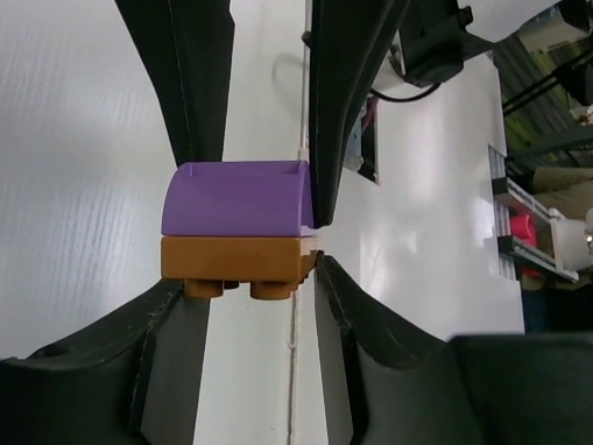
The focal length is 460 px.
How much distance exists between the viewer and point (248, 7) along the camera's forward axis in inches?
16.14

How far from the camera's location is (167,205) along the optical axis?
103 mm

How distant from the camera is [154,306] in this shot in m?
0.098

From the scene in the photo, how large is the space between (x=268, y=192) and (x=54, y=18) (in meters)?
0.252

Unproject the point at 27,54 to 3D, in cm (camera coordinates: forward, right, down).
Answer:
(25.7, -15.7, -9.8)

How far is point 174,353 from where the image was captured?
98mm

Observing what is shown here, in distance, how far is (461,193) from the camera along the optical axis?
0.720 m

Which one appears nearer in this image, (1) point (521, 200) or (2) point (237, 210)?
(2) point (237, 210)

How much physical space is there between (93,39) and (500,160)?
0.809m

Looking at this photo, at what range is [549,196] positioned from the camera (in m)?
2.061

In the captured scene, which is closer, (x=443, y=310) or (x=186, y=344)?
(x=186, y=344)

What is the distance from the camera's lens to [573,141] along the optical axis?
3.226m

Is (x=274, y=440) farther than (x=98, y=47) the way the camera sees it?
Yes

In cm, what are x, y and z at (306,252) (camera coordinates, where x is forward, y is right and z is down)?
(11.0, 0.2, 0.7)

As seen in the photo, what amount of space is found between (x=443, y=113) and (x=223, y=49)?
646mm

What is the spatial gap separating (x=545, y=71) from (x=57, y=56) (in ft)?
16.551

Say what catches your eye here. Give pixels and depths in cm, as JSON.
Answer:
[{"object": "purple brick", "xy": [238, 197], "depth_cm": 10.2}, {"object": "reddish-brown brick", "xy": [238, 255], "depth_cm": 9.9}]

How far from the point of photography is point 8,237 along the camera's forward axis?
0.237 meters
